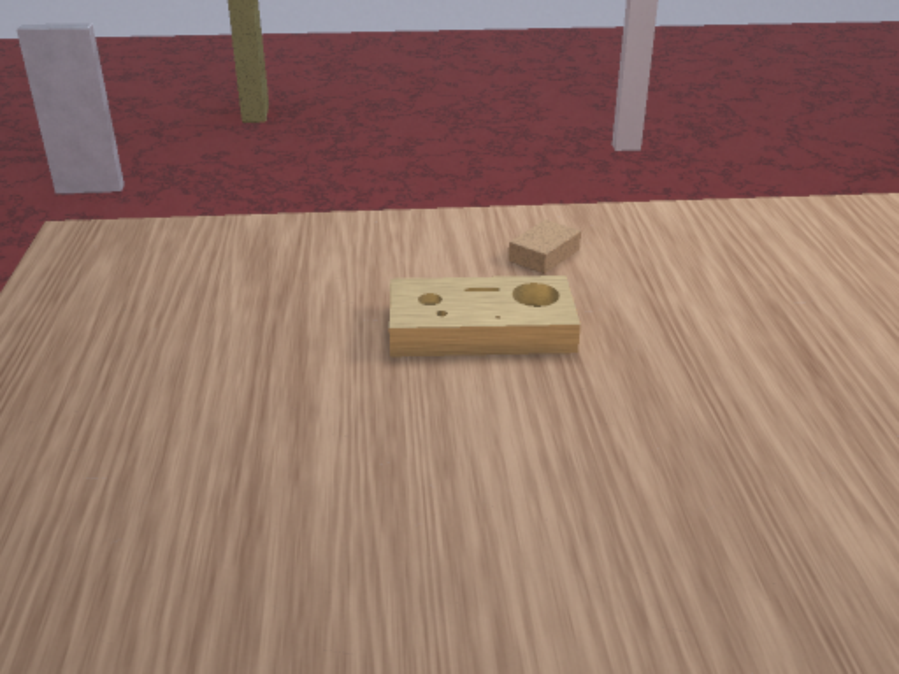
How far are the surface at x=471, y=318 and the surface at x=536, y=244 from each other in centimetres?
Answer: 16.0
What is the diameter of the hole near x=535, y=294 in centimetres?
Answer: 4.1
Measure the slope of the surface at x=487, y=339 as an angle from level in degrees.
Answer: 90
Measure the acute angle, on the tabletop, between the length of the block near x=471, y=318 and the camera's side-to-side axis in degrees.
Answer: 2
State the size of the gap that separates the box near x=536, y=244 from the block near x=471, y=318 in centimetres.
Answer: 5.4
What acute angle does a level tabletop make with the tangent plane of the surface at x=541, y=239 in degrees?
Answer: 0
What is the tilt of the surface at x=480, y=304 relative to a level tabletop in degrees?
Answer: 0
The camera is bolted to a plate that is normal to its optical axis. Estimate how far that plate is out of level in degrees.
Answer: 57
